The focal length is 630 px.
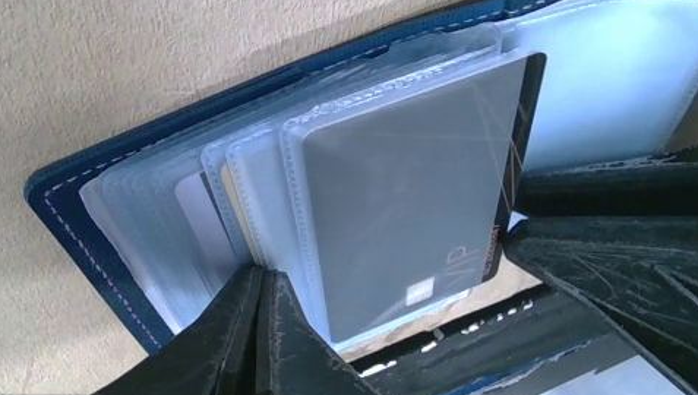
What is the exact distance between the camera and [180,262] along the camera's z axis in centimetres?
13.5

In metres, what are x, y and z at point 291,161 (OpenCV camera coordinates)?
(-0.012, -0.007, 0.124)

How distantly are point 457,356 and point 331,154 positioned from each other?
6.75 inches

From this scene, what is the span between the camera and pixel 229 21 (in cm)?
10.9

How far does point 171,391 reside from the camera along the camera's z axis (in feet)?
0.25

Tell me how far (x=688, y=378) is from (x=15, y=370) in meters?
0.18

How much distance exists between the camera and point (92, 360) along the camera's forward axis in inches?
6.55

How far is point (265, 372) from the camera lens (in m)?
0.09

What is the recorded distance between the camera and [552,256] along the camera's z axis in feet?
0.55

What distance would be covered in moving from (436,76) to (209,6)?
1.83 inches

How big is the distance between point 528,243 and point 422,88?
0.06 metres

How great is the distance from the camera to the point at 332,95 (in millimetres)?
121

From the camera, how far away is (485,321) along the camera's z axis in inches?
10.33

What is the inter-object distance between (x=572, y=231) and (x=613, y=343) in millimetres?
212

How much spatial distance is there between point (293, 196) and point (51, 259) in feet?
0.18

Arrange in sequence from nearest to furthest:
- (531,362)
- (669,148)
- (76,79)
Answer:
1. (76,79)
2. (669,148)
3. (531,362)

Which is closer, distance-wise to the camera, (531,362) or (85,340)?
(85,340)

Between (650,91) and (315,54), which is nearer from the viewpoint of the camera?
(315,54)

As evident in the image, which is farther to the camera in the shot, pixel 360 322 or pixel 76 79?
pixel 360 322

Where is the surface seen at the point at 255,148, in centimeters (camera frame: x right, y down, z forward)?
(-1.8, -0.9, 11.8)

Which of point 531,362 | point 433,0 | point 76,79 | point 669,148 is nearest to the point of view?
point 76,79

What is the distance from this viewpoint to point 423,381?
0.28 m

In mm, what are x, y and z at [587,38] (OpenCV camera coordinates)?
(52, -35, 143)
